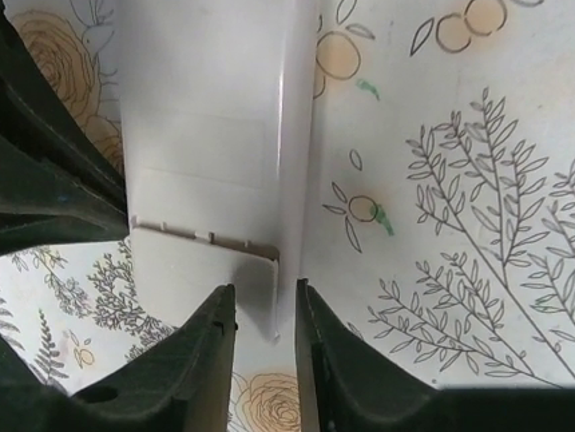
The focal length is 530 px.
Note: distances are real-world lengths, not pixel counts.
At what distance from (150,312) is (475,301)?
0.333 ft

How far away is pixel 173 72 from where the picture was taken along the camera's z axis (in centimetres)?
13.6

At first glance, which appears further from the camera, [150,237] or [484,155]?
[150,237]

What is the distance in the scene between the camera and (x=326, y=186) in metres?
0.154

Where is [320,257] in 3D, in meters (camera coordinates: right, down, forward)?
(0.010, 0.013, 0.163)

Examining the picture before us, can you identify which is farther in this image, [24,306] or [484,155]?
[24,306]

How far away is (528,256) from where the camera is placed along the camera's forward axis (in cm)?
14.2

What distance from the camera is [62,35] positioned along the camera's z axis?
0.538ft

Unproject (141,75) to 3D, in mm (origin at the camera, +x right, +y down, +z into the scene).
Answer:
(-39, -37, 139)

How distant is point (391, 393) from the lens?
75 mm

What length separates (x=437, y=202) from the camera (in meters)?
0.145

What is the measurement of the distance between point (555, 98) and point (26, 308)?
21.0 centimetres

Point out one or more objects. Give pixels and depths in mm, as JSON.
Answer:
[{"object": "remote", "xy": [202, 103], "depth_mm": 136}]

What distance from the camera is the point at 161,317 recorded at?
0.171 m

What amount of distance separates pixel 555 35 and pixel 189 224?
10.4 centimetres

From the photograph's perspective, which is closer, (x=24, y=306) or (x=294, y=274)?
(x=294, y=274)

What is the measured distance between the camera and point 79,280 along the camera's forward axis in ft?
0.663

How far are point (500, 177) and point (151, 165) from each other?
9.4 centimetres
